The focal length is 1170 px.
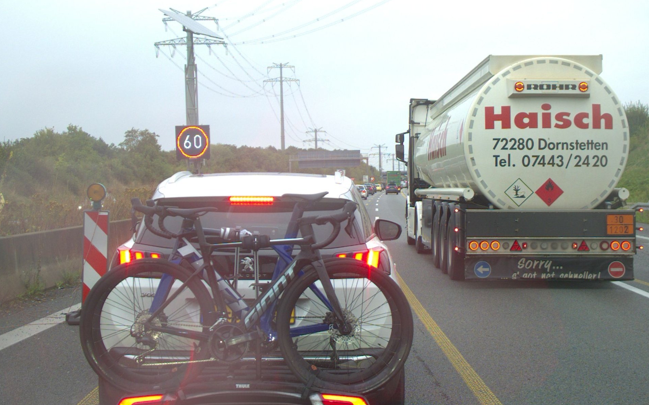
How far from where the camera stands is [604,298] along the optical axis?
15613mm

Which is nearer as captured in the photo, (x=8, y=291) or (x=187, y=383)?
(x=187, y=383)

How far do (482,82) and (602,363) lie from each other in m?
9.45

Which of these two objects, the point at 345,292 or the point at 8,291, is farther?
the point at 8,291

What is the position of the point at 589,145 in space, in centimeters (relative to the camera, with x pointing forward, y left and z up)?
(1605, -366, 78)

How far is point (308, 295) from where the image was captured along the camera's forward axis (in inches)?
225

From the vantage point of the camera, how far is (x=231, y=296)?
591 centimetres

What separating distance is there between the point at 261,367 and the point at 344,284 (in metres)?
0.64

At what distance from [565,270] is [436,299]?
200cm

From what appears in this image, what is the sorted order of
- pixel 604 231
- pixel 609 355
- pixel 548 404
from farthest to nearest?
pixel 604 231
pixel 609 355
pixel 548 404

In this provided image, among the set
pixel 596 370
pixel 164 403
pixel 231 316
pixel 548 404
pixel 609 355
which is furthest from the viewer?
pixel 609 355

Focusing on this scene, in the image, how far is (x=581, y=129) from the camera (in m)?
16.1

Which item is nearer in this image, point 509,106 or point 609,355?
point 609,355

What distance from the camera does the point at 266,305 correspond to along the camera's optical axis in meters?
6.29

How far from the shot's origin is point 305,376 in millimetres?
5742

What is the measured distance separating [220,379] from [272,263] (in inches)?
28.2

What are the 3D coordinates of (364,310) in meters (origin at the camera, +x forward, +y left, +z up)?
(6.28, -0.22, -0.58)

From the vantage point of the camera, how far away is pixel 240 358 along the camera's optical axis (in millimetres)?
5895

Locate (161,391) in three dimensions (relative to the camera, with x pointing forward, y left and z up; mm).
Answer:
(5749, 803, -928)

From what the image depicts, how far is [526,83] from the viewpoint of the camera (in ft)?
52.8

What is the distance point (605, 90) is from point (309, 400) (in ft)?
36.9

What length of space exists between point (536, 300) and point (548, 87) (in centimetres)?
292

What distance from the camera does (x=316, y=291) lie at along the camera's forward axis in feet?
19.0
